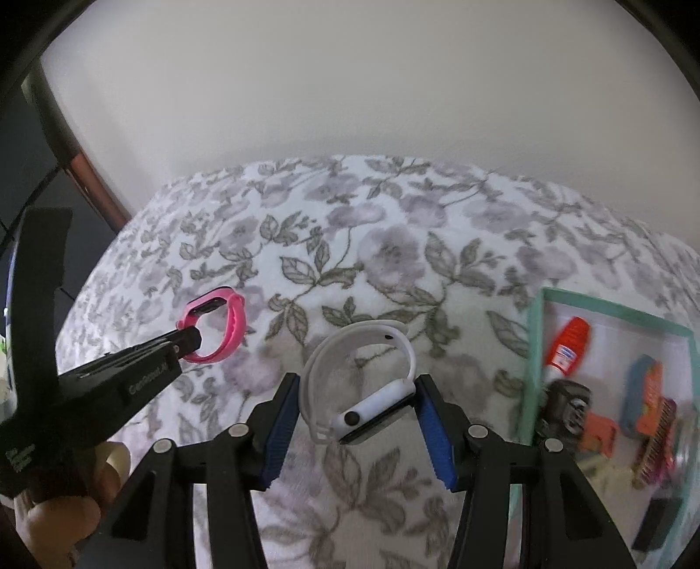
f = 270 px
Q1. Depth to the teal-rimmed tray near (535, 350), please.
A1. It's about 6.1 inches away.

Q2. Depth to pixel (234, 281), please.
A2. It's about 11.1 inches away.

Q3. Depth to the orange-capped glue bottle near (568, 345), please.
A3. It's about 6.0 inches away.

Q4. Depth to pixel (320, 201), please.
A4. It's about 12.7 inches away.

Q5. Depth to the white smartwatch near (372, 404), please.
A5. It's about 3.7 inches away.

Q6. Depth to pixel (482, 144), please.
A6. It's about 11.5 inches away.

